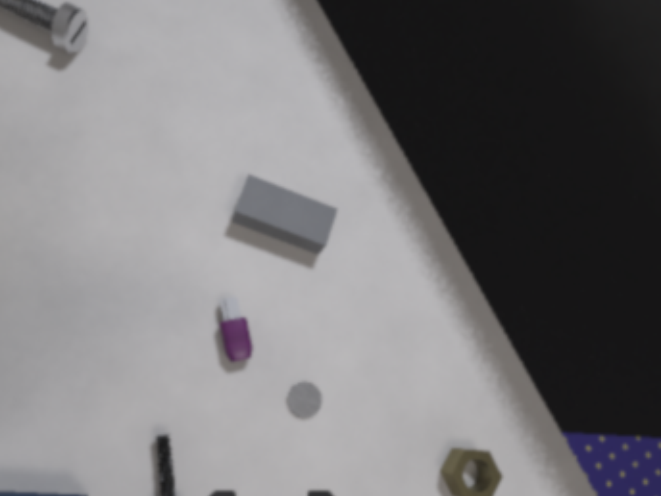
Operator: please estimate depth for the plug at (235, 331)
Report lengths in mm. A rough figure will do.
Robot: The plug at (235, 331) has a depth from the camera of 307 mm.
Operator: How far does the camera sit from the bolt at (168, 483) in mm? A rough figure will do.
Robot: From where the picture was taken, the bolt at (168, 483) is about 267 mm away.
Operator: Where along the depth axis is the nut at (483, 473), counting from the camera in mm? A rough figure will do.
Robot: The range from the camera to the nut at (483, 473) is 331 mm.
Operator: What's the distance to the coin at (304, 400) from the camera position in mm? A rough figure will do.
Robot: The camera sees the coin at (304, 400) at a depth of 317 mm.
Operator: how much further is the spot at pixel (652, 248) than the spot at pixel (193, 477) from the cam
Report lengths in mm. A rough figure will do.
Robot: The depth gap between the spot at pixel (193, 477) and the farther spot at pixel (652, 248) is 142 mm.
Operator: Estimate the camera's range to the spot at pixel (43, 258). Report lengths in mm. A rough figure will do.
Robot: The distance between the lens and the spot at pixel (43, 258) is 301 mm.
